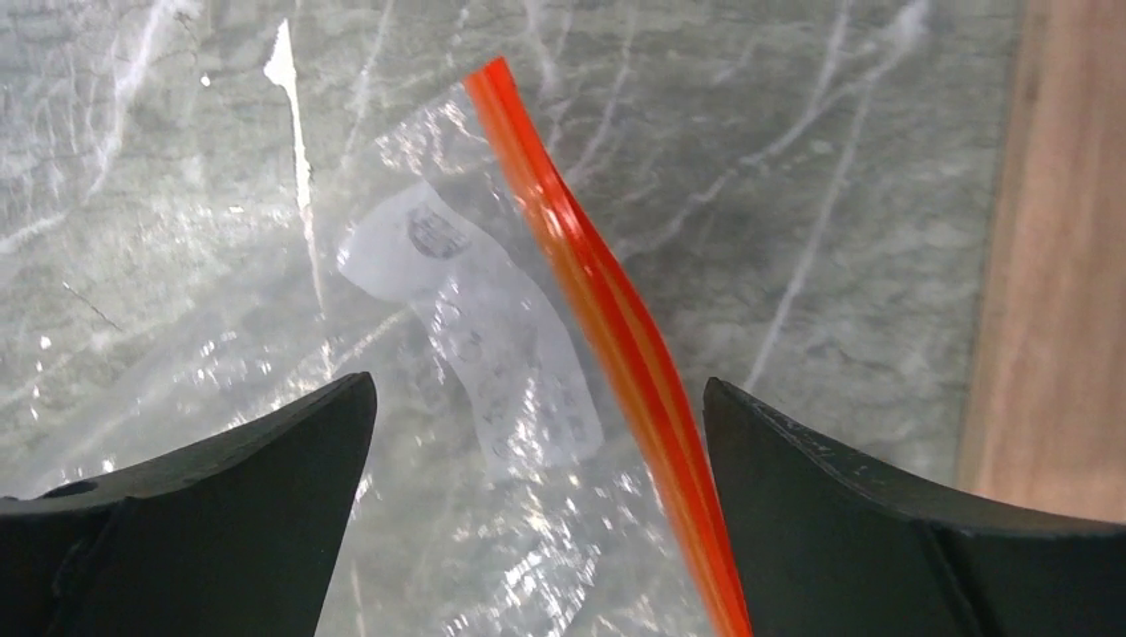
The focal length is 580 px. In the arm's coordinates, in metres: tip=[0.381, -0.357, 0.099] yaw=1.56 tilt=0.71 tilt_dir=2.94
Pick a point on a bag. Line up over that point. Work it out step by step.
Bag: at (452, 288)
Going straight down, the gripper lands at: (514, 325)
Error right in the picture ≈ -0.024 m
Error up in the picture ≈ 0.015 m
Picture right, in the arm's axes = (cos(yaw), sin(yaw)) = (cos(1.56), sin(1.56)) = (0.011, 1.000)
Picture up, in the arm's axes = (-sin(yaw), cos(yaw)) = (-1.000, 0.011)
Move = error right · picture right + error up · picture up = -0.024 · (0.011, 1.000) + 0.015 · (-1.000, 0.011) = (-0.015, -0.024) m
Goal = tip + move = (0.381, -0.357) + (-0.015, -0.024) = (0.366, -0.381) m
Length of the move = √((-0.015)² + (-0.024)²) = 0.028 m
Lined up already (within 0.02 m)? 0.028 ≥ 0.02, so no
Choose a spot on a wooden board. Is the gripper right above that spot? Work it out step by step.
Wooden board: at (1045, 410)
Going straight down, the gripper lands at: (514, 325)
Error right in the picture ≈ 0.238 m
Error up in the picture ≈ -0.041 m
Picture right, in the arm's axes = (cos(yaw), sin(yaw)) = (cos(1.56), sin(1.56)) = (0.011, 1.000)
Picture up, in the arm's axes = (-sin(yaw), cos(yaw)) = (-1.000, 0.011)
Move = error right · picture right + error up · picture up = 0.238 · (0.011, 1.000) + (-0.041) · (-1.000, 0.011) = (0.044, 0.238) m
Goal = tip + move = (0.381, -0.357) + (0.044, 0.238) = (0.425, -0.119) m
Length of the move = √(0.044² + 0.238²) = 0.242 m
Lined up (within 0.02 m)? 0.242 ≥ 0.02, so no
